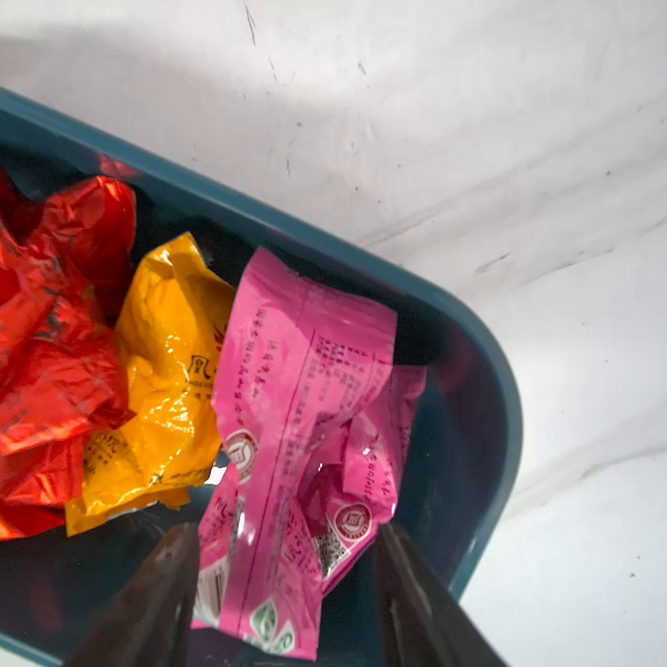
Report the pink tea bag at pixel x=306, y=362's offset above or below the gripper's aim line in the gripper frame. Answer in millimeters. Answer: 35 mm up.
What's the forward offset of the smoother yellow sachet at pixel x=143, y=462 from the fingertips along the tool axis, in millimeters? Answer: 36 mm.
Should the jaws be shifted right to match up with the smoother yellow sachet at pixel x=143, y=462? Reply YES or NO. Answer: NO.
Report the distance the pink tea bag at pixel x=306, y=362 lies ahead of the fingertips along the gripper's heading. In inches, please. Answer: 1.1 in.
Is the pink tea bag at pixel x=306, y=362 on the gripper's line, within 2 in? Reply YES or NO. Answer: YES.
